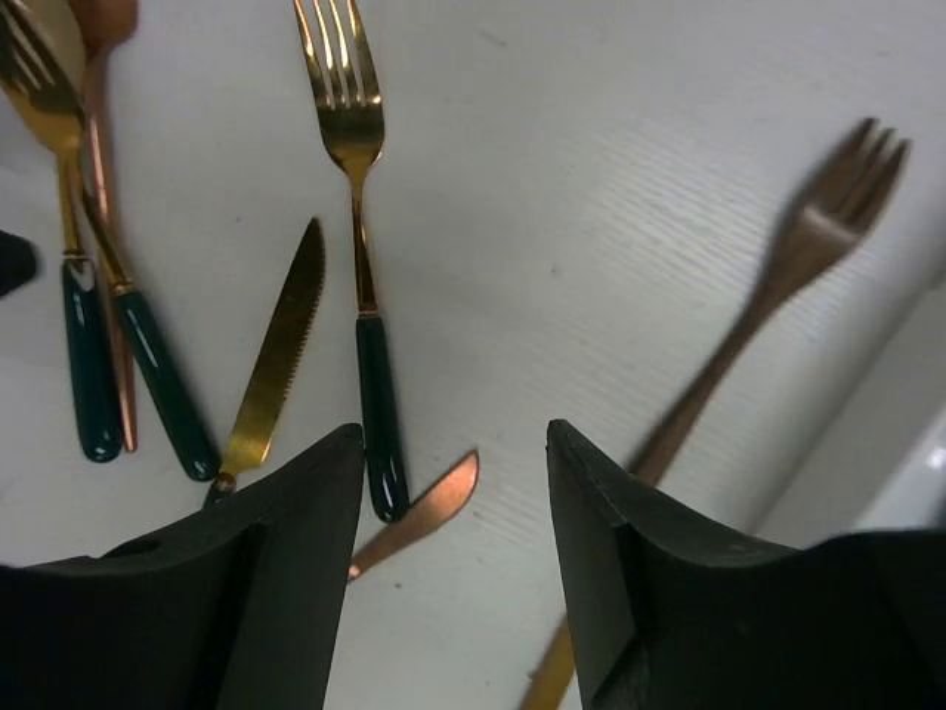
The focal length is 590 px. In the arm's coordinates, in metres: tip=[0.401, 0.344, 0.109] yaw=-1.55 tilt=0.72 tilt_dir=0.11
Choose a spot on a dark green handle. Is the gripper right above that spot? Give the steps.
Dark green handle: pixel (198, 457)
Where the gripper would land: (479, 377)
Offset right in the image ≈ -0.115 m
Offset up in the image ≈ -0.032 m
Image right, in the arm's axes = (cos(yaw), sin(yaw)) = (cos(-1.55), sin(-1.55)) = (0.021, -1.000)
Image up, in the arm's axes = (-sin(yaw), cos(yaw)) = (1.000, 0.021)
Move = offset right * image right + offset up * image up = -0.115 * (0.021, -1.000) + (-0.032) * (1.000, 0.021) = (-0.034, 0.114) m
New position = tip + move = (0.401, 0.344) + (-0.034, 0.114) = (0.367, 0.458) m
Length of the move = sqrt((-0.034)^2 + 0.114^2) = 0.119 m
Lined up (within 0.02 m)? 0.119 >= 0.02, so no
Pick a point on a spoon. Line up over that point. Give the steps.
Spoon: pixel (107, 21)
Where the gripper would land: (479, 377)
Offset right in the image ≈ -0.129 m
Offset up in the image ≈ 0.131 m
Image right, in the arm's axes = (cos(yaw), sin(yaw)) = (cos(-1.55), sin(-1.55)) = (0.021, -1.000)
Image up, in the arm's axes = (-sin(yaw), cos(yaw)) = (1.000, 0.021)
Move = offset right * image right + offset up * image up = -0.129 * (0.021, -1.000) + 0.131 * (1.000, 0.021) = (0.128, 0.132) m
New position = tip + move = (0.401, 0.344) + (0.128, 0.132) = (0.529, 0.476) m
Length of the move = sqrt(0.128^2 + 0.132^2) = 0.184 m
Lined up before moving (within 0.02 m)? 0.184 >= 0.02, so no
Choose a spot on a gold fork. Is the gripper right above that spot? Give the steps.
Gold fork: pixel (346, 89)
Where the gripper would land: (479, 377)
Offset right in the image ≈ -0.045 m
Offset up in the image ≈ 0.106 m
Image right, in the arm's axes = (cos(yaw), sin(yaw)) = (cos(-1.55), sin(-1.55)) = (0.021, -1.000)
Image up, in the arm's axes = (-sin(yaw), cos(yaw)) = (1.000, 0.021)
Move = offset right * image right + offset up * image up = -0.045 * (0.021, -1.000) + 0.106 * (1.000, 0.021) = (0.105, 0.047) m
New position = tip + move = (0.401, 0.344) + (0.105, 0.047) = (0.506, 0.391) m
Length of the move = sqrt(0.105^2 + 0.047^2) = 0.115 m
Lined up (within 0.02 m)? 0.115 >= 0.02, so no
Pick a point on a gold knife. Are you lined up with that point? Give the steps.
Gold knife: pixel (277, 361)
Where the gripper would land: (479, 377)
Offset right in the image ≈ -0.080 m
Offset up in the image ≈ 0.007 m
Image right, in the arm's axes = (cos(yaw), sin(yaw)) = (cos(-1.55), sin(-1.55)) = (0.021, -1.000)
Image up, in the arm's axes = (-sin(yaw), cos(yaw)) = (1.000, 0.021)
Move = offset right * image right + offset up * image up = -0.080 * (0.021, -1.000) + 0.007 * (1.000, 0.021) = (0.005, 0.080) m
New position = tip + move = (0.401, 0.344) + (0.005, 0.080) = (0.406, 0.424) m
Length of the move = sqrt(0.005^2 + 0.080^2) = 0.080 m
Lined up (within 0.02 m)? 0.080 >= 0.02, so no
